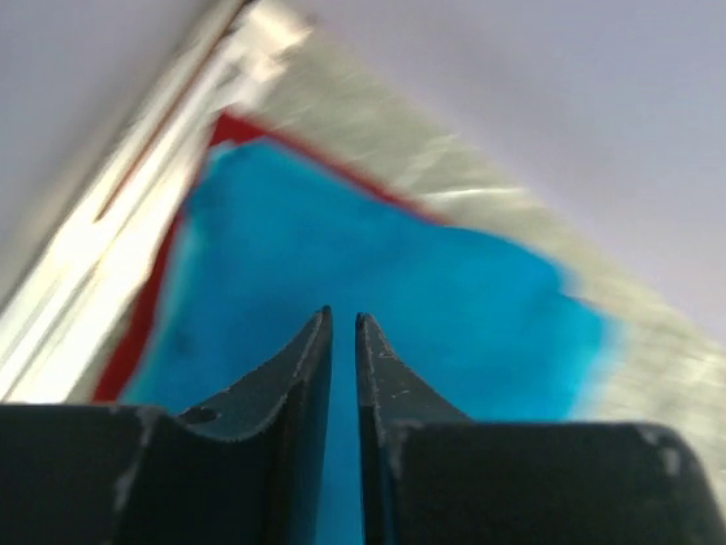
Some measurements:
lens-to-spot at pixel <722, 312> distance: 15.6 in
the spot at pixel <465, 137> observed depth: 13.8 in
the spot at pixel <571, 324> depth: 11.3 in
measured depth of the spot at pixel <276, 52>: 12.4 in
